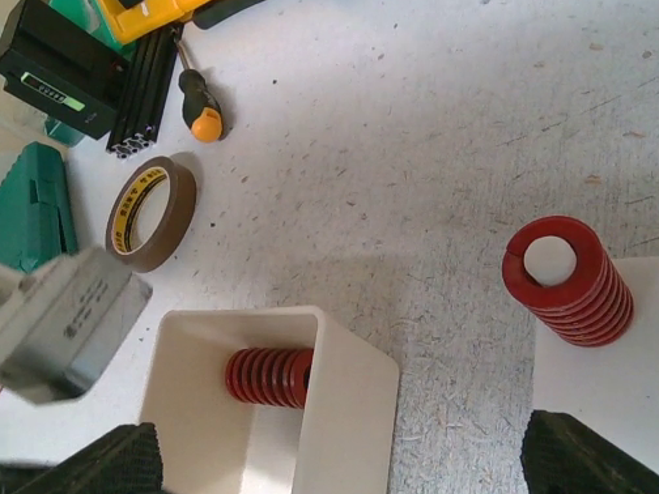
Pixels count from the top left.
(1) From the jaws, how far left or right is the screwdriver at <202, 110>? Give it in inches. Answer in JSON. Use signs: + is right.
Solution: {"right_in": -4.2}
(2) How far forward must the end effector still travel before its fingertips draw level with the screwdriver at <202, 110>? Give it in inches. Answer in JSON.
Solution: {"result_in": 13.4}
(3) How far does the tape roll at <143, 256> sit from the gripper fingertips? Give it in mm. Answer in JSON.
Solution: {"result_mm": 341}
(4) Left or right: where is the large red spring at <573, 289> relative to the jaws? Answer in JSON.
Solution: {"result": "right"}
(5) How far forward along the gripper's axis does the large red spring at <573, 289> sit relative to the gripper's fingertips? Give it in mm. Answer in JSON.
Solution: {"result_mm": 60}
